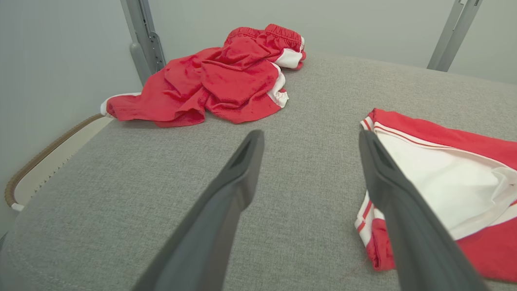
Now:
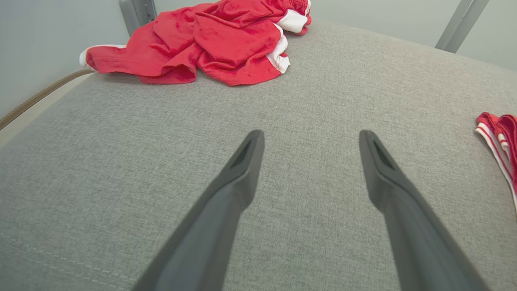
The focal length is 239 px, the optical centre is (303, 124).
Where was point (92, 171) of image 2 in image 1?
[118, 211]
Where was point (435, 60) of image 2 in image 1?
[424, 81]
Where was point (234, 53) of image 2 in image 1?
[237, 93]
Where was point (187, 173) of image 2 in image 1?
hidden
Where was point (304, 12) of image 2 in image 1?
[298, 49]
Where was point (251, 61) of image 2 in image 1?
[253, 99]
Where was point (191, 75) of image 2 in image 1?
[201, 117]
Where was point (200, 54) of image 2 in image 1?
[208, 97]
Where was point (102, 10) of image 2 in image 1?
[114, 58]
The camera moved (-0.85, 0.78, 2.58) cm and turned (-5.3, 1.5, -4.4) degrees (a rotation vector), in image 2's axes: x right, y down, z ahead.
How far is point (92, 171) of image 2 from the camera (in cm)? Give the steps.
Match in image 1: (118, 211)
Lens distortion: too large to triangulate
Depth ≈ 18.0 cm
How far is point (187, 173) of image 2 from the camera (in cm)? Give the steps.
Match in image 1: hidden, so can't triangulate
Depth ≈ 18.9 cm
